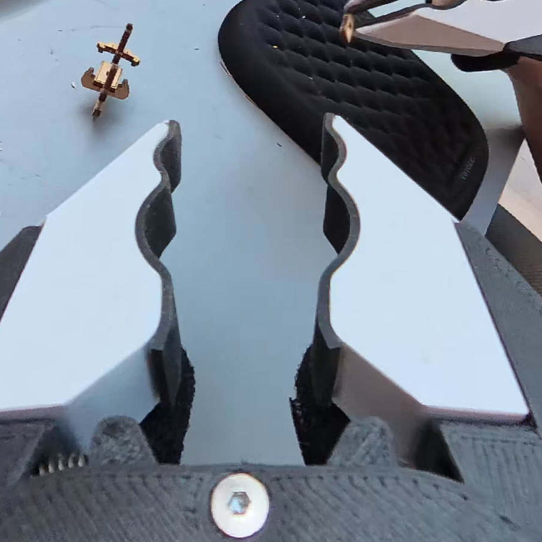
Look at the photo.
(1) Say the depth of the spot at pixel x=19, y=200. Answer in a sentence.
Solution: The depth at the spot at pixel x=19, y=200 is 7.4 in.
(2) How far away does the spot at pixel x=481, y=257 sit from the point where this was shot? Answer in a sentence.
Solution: From the look of it, the spot at pixel x=481, y=257 is 3.5 in from the camera.
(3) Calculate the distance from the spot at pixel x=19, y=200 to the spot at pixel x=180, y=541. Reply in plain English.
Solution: Straight-line distance, the spot at pixel x=19, y=200 to the spot at pixel x=180, y=541: 6.7 in.
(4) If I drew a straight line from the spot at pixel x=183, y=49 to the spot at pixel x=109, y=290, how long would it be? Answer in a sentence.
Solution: The distance separating the spot at pixel x=183, y=49 and the spot at pixel x=109, y=290 is roughly 8.3 in.
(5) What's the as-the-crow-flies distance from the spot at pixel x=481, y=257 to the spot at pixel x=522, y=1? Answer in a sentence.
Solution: As the crow flies, the spot at pixel x=481, y=257 to the spot at pixel x=522, y=1 is 6.6 in.
